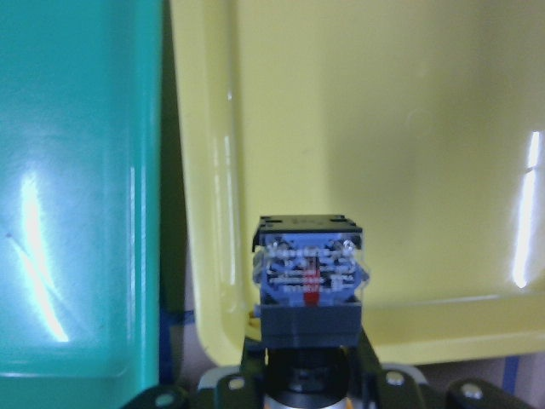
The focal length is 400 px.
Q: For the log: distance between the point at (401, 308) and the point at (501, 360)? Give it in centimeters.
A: 9.0 cm
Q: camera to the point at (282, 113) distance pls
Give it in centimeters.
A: 21.9 cm
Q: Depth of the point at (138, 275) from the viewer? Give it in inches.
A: 8.3 in
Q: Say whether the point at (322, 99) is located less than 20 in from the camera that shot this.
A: Yes
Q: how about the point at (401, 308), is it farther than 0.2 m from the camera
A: Yes
